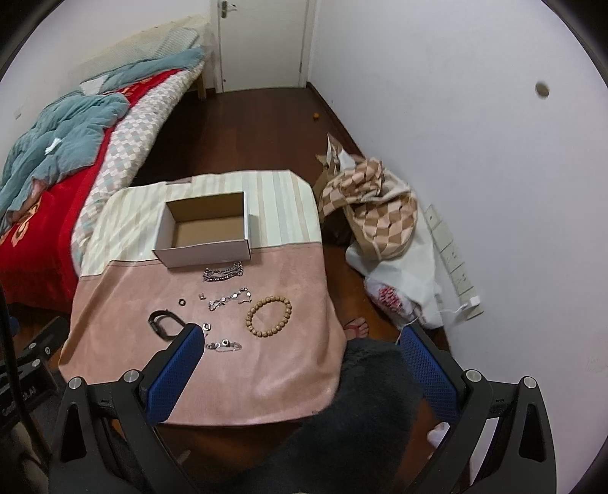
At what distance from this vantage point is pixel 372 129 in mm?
1086

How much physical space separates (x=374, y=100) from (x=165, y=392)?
1346mm

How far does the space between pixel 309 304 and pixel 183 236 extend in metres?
0.300

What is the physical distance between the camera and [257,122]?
1.510 m

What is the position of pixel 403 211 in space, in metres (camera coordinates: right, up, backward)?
(0.369, 0.171, -0.787)

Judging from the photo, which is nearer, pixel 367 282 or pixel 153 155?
pixel 367 282

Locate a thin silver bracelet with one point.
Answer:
(229,297)

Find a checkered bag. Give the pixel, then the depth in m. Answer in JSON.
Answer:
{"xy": [376, 213], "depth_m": 0.856}

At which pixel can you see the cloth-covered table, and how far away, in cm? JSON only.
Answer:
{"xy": [289, 365], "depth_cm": 35.4}

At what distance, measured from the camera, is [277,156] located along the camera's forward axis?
130.8 centimetres

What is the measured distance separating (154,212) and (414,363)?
0.570 meters

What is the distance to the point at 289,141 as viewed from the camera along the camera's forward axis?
1.398 metres

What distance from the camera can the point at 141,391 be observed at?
5.6 centimetres

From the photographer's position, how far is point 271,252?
458 mm

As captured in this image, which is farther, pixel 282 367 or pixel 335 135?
pixel 335 135

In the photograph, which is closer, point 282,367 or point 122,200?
point 282,367

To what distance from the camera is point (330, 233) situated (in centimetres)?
98.7

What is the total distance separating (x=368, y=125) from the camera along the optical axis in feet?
3.678

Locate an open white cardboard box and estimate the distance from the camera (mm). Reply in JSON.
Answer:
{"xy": [207, 232], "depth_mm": 466}

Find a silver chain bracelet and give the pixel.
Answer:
(223, 272)

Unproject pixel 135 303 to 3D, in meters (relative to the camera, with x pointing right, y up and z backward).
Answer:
(-0.331, -0.090, -0.371)

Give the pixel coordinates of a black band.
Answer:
(163, 323)

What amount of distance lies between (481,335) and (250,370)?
723 mm
